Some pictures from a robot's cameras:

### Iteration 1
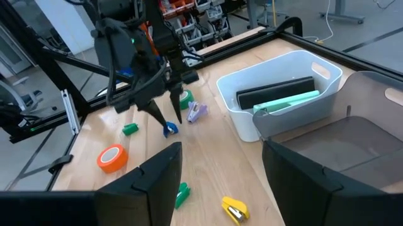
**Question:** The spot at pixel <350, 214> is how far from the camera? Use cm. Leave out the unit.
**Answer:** 5.1

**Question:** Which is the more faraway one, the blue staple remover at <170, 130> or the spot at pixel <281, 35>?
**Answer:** spot at pixel <281, 35>

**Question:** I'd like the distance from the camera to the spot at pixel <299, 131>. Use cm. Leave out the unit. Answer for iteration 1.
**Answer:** 35.2


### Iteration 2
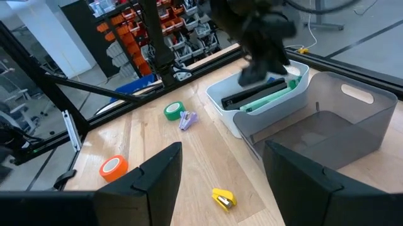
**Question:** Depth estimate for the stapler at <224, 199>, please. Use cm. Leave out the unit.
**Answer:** 31.0

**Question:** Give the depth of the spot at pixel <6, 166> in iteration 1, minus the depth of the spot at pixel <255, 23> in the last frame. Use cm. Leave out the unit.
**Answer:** 206.1

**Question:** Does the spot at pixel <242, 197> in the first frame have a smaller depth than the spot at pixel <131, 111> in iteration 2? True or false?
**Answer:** true

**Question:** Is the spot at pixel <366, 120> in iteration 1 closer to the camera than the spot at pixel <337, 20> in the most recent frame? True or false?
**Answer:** true

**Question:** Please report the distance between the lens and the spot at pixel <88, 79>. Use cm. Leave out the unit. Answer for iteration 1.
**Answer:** 364.8

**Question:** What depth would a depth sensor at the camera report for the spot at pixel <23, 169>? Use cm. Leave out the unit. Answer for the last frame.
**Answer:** 282.1

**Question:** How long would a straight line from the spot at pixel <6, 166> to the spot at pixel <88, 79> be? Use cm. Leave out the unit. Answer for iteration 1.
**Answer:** 178.9

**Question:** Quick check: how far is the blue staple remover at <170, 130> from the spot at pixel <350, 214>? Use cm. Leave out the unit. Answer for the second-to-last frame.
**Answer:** 42.4

